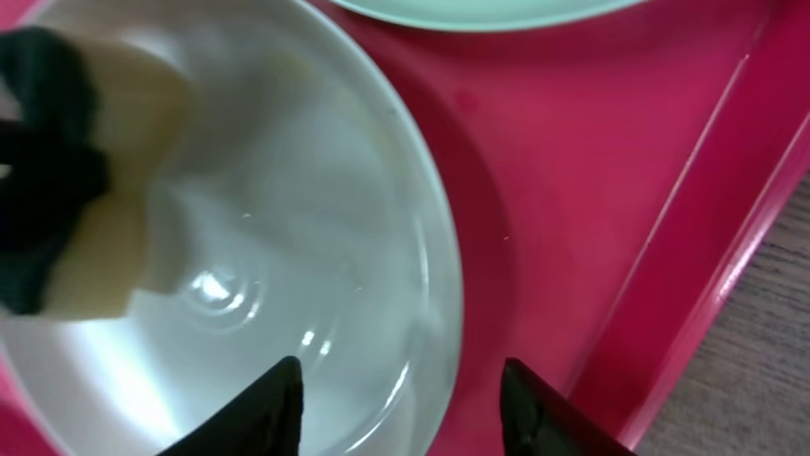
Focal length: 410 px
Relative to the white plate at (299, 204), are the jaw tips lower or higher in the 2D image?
The jaw tips are lower in the 2D image.
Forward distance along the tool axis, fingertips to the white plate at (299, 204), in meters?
About 0.046 meters.
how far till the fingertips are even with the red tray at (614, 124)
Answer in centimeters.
3.3 centimeters ahead.
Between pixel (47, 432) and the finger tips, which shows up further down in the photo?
Pixel (47, 432) is further down in the photo.
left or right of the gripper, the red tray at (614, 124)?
Looks like right.
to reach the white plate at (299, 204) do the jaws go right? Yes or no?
No.
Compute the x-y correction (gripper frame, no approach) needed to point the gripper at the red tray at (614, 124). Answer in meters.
In the tool frame, pointing the fingers straight at the red tray at (614, 124) calls for a shift of 0.054 meters to the right and 0.052 meters up.
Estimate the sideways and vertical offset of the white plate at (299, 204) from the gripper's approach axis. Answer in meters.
Shift 0.032 meters to the left and 0.025 meters up.
